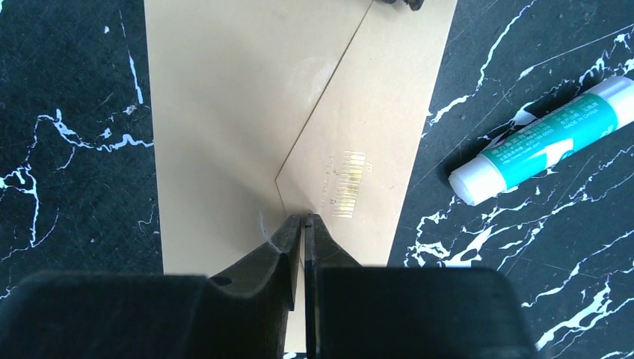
What's the z-distance of the point at (240,314) from the camera in centimeters? Just the number. 4.7
Based on this photo, what's the distance between the point at (156,162) and the point at (573,194) in centimeters? Just the number. 19.8
Which one is more in the foreground, the point at (201,161) or the point at (602,329)? point at (201,161)
